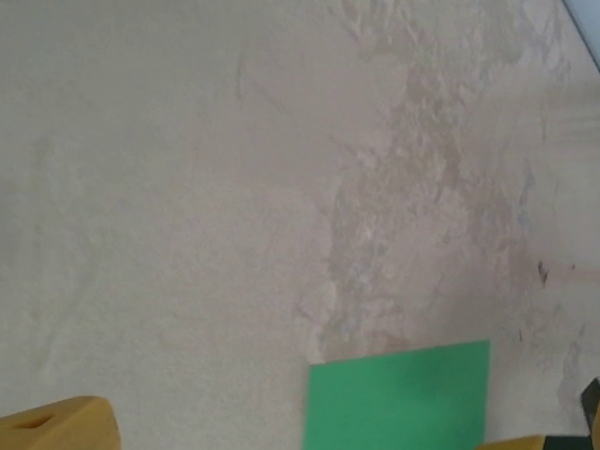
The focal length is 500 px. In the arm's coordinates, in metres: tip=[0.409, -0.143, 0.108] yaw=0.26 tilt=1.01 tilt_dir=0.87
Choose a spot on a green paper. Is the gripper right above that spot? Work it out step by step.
Green paper: at (395, 422)
Where the gripper would land: (110, 352)
Error right in the picture ≈ 0.159 m
Error up in the picture ≈ -0.062 m
Picture right, in the arm's axes = (cos(yaw), sin(yaw)) = (cos(0.26), sin(0.26)) = (0.966, 0.257)
Picture up, in the arm's axes = (-sin(yaw), cos(yaw)) = (-0.257, 0.966)
Move = error right * picture right + error up * picture up = 0.159 * (0.966, 0.257) + (-0.062) * (-0.257, 0.966) = (0.170, -0.019) m
Target = tip + move = (0.409, -0.143) + (0.170, -0.019) = (0.579, -0.162) m
Distance to move = sqrt(0.170^2 + (-0.019)^2) = 0.171 m
Lined up (within 0.02 m)? 0.171 >= 0.02, so no
